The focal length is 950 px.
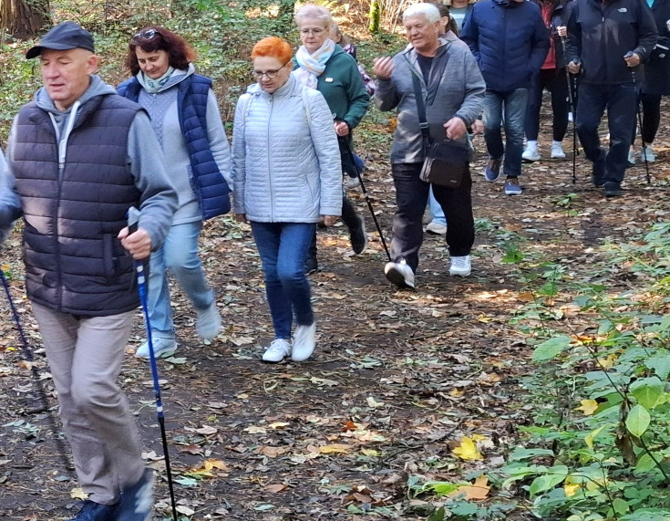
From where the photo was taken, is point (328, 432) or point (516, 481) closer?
point (516, 481)

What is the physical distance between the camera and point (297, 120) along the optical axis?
6.49m

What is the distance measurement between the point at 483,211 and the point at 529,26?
7.31 ft

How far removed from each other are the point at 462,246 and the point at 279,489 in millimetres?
3970

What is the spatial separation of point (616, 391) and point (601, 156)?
25.2 feet

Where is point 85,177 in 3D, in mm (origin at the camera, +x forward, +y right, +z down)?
(4232, -1116, -371)

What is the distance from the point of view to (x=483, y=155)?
1411 cm

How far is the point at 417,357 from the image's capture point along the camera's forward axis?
279 inches

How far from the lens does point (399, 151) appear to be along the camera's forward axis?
8.15 metres

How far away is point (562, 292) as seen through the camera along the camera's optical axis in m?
8.08

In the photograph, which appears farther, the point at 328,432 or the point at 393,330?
the point at 393,330

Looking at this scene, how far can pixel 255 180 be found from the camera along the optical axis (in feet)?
21.6

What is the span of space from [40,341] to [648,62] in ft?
26.7

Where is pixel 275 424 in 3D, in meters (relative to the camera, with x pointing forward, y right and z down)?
(6.00, -0.37, 1.03)

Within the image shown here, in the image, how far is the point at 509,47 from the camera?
36.1 feet

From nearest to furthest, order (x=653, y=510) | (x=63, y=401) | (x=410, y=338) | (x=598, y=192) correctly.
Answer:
(x=653, y=510) < (x=63, y=401) < (x=410, y=338) < (x=598, y=192)

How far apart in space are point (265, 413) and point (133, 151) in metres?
2.46

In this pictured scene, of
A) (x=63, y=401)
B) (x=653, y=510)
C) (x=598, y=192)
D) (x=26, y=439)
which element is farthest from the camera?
(x=598, y=192)

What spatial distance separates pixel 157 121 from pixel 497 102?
19.5 feet

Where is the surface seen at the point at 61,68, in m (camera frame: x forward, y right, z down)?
(4.21, -1.22, -0.85)

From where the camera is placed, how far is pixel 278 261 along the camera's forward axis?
663 centimetres

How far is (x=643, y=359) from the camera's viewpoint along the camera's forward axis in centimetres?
474
